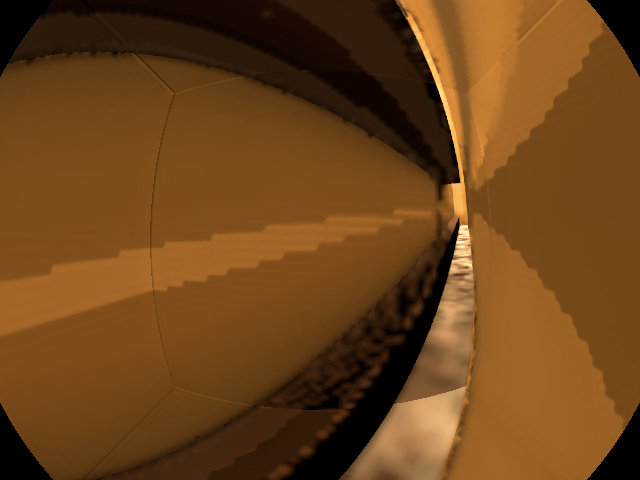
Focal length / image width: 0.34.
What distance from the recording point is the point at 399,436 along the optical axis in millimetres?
84

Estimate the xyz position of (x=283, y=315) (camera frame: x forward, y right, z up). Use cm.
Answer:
(8.2, -1.5, -3.0)

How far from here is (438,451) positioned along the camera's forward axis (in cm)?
6.5

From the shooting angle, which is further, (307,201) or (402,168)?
(402,168)

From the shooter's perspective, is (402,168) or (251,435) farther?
(402,168)

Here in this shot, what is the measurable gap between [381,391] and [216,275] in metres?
0.098

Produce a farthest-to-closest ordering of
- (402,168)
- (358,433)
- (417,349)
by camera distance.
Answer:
(402,168)
(417,349)
(358,433)

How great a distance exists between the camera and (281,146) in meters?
0.082

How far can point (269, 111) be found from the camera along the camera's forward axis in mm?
76

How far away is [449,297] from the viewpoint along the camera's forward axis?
260 mm

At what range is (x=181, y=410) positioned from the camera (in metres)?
0.044

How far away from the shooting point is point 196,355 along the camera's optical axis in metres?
0.052

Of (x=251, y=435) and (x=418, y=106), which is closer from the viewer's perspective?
(x=251, y=435)

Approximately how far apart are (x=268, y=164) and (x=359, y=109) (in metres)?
0.071

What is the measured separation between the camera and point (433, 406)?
100mm

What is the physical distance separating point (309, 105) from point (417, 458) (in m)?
0.198

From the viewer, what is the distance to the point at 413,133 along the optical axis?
15.0cm

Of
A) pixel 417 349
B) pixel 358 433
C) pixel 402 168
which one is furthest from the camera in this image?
pixel 402 168

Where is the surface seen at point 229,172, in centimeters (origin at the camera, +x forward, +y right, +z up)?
(6.4, -3.0, 2.2)

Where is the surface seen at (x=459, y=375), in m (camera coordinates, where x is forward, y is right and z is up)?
(0.120, 0.109, -0.105)

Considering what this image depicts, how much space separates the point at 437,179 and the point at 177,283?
0.533 m

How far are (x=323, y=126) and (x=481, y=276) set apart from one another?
0.618 ft

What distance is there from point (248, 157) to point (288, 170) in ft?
0.065
